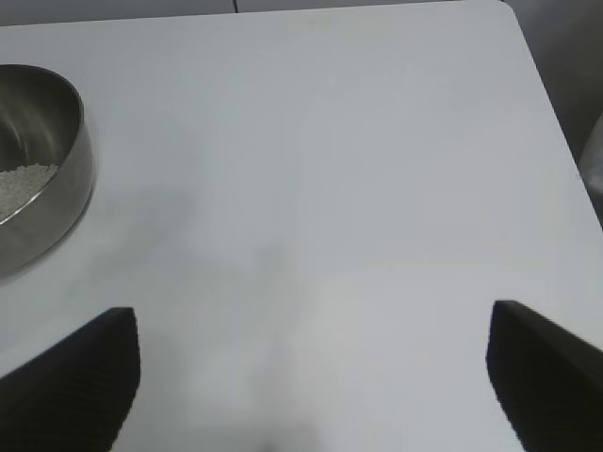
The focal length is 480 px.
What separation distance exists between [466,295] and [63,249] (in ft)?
1.06

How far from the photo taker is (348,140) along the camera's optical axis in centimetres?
47.0

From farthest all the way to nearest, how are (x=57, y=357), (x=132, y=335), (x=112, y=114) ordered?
(x=112, y=114) → (x=132, y=335) → (x=57, y=357)

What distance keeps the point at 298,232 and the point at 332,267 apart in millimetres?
45

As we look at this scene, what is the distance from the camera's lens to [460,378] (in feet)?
1.07

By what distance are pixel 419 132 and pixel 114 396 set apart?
41.6cm

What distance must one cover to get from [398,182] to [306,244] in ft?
0.35

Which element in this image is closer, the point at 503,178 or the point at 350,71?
the point at 503,178

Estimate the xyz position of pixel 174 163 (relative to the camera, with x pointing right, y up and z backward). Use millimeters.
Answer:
(-122, 49, -457)

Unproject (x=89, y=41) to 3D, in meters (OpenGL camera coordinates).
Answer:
(-0.258, 0.209, -0.586)

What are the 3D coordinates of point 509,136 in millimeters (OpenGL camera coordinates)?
(196, 76, -467)

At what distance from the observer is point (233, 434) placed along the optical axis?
307mm

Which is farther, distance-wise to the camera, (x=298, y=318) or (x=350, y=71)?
(x=350, y=71)

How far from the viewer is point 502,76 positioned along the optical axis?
0.52 m

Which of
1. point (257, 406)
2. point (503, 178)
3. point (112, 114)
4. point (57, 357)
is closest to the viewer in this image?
point (57, 357)

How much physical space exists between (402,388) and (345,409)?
0.04 metres

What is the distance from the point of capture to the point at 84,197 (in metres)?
0.40

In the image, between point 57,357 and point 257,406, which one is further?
point 257,406

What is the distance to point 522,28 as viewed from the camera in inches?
26.39

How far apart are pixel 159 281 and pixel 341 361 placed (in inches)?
6.03

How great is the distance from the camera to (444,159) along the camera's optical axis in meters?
0.45

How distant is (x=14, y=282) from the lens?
38.0 centimetres

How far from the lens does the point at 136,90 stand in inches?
20.70
